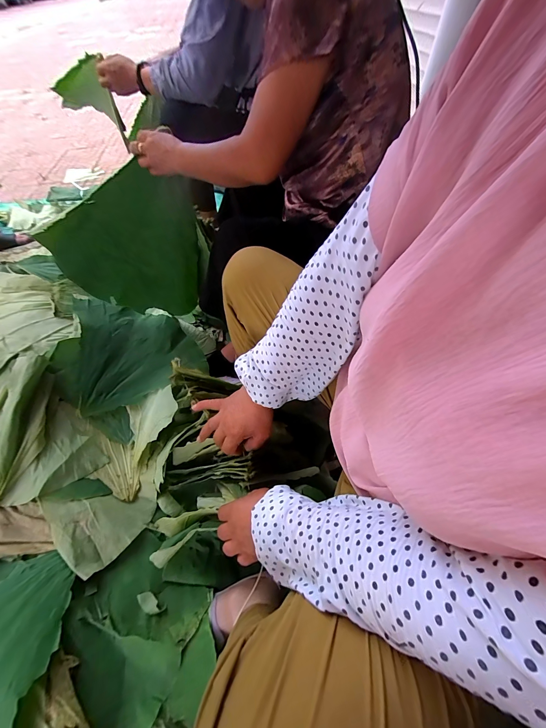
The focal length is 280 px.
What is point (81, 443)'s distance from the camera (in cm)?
68.7

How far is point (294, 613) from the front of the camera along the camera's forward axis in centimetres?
28.4

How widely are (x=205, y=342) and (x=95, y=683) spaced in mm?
790

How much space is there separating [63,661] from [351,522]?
58.4cm

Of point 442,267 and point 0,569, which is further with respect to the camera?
point 0,569

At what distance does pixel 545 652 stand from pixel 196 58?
48.18 inches

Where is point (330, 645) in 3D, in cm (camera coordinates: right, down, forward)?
(5.0, 24.5, 24.2)

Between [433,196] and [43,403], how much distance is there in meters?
0.846

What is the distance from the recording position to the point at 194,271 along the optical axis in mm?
903

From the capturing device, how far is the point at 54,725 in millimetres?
429

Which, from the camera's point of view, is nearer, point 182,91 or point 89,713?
point 89,713

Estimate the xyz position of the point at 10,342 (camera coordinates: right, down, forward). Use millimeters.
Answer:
(-703, -58, 745)

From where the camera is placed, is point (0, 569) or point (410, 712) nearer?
point (410, 712)

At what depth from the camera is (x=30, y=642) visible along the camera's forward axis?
466 millimetres

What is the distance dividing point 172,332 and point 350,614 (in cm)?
83.9

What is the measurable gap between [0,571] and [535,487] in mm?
894

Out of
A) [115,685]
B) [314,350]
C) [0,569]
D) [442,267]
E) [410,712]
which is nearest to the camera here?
[442,267]

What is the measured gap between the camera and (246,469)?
21.00 inches

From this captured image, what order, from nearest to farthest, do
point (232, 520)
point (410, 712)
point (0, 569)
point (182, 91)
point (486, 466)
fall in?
1. point (486, 466)
2. point (410, 712)
3. point (232, 520)
4. point (0, 569)
5. point (182, 91)

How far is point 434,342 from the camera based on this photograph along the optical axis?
0.677ft

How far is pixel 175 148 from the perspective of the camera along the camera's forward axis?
0.590 m

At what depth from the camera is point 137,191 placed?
2.254 feet

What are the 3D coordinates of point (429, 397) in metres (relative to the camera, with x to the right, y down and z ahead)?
(0.113, 0.025, 0.201)
